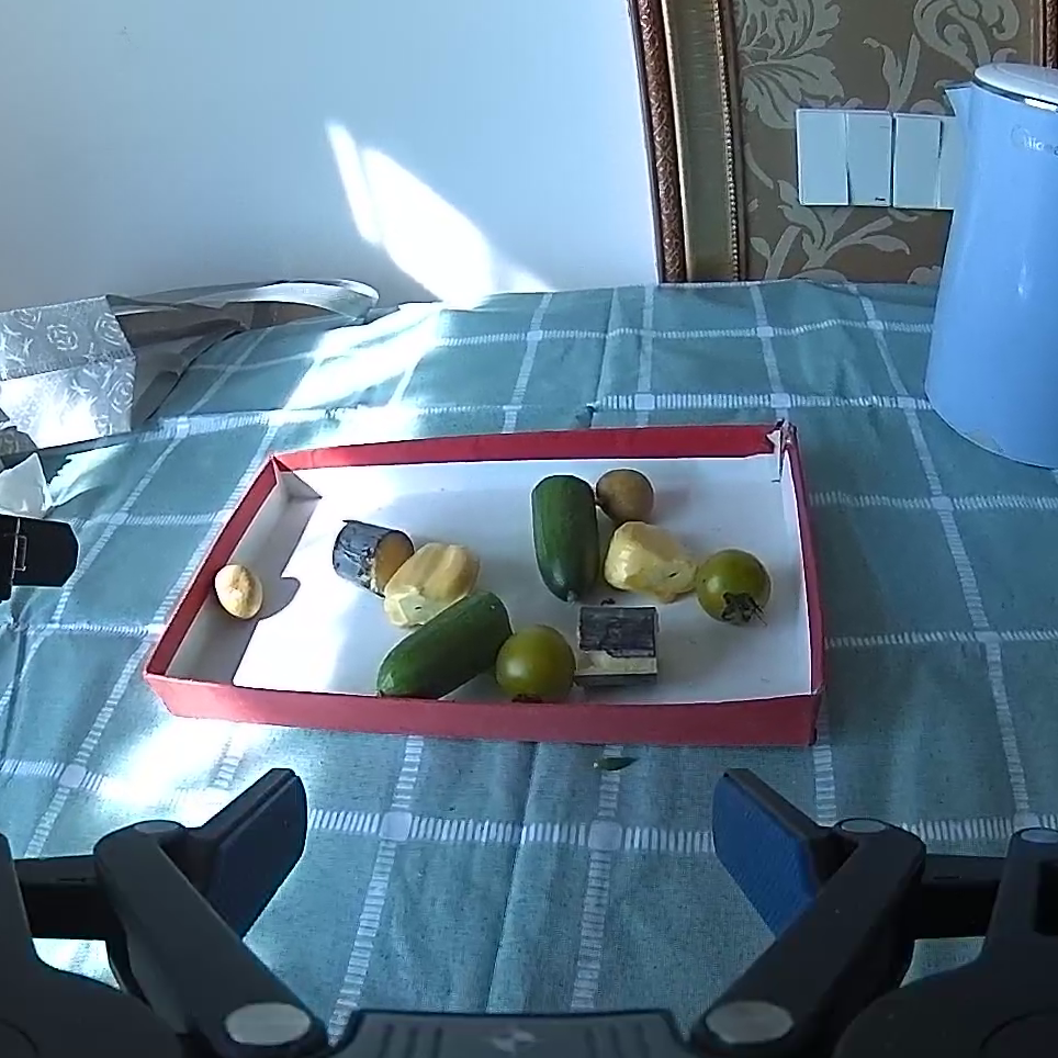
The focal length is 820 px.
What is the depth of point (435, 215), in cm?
78.7
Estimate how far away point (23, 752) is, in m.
0.391
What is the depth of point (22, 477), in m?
0.529
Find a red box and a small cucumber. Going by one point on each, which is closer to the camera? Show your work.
Red box: pixel (203, 650), depth ≈ 41.8 cm
Small cucumber: pixel (460, 644), depth ≈ 35.4 cm
Compare the depths: 35.4 < 41.8
Closer to the camera: small cucumber
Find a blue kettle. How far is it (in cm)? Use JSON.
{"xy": [1045, 358], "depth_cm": 39.4}
